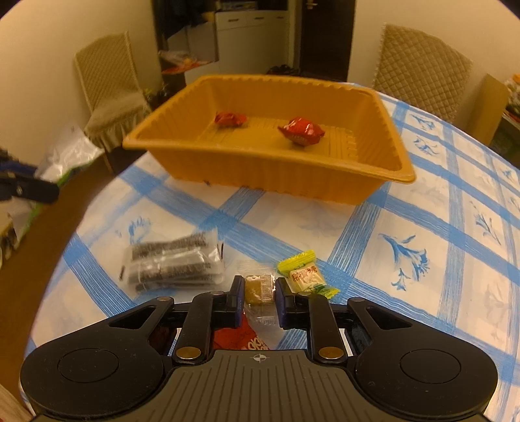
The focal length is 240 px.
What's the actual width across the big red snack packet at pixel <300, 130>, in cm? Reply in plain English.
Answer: I'd say 4.3 centimeters.
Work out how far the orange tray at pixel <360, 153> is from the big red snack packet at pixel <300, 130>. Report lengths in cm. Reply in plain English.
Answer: Somewhere around 8.1 centimeters.
